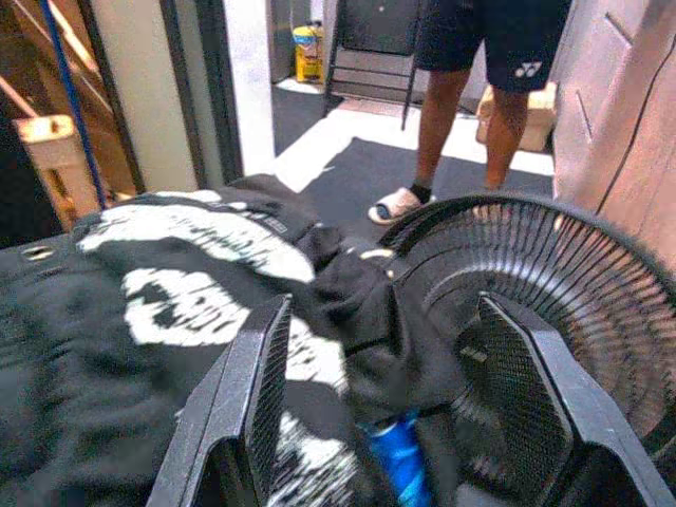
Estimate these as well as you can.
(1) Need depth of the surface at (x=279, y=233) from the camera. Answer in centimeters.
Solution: around 27.8 centimeters
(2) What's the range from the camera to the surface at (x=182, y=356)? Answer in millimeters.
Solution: around 154 millimeters
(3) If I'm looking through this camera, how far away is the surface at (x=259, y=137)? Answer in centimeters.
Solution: around 126.4 centimeters
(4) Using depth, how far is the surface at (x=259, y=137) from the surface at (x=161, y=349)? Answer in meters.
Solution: around 1.181 meters
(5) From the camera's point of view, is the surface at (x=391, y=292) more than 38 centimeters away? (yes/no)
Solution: no
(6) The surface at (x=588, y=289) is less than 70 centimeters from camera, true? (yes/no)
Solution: yes
